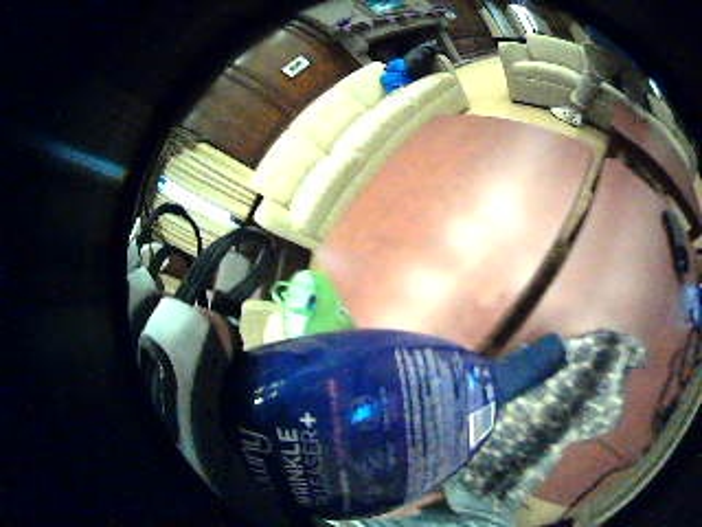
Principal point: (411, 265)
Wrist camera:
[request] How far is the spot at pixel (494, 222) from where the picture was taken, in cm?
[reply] The camera is 35.4 centimeters from the spot at pixel (494, 222).
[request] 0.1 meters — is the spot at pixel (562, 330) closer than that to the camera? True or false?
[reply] false
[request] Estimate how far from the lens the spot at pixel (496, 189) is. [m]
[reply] That's 0.374 meters.
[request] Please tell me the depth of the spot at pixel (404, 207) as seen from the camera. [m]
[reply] Maybe 0.522 meters.
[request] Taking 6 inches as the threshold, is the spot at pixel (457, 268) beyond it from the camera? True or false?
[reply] true
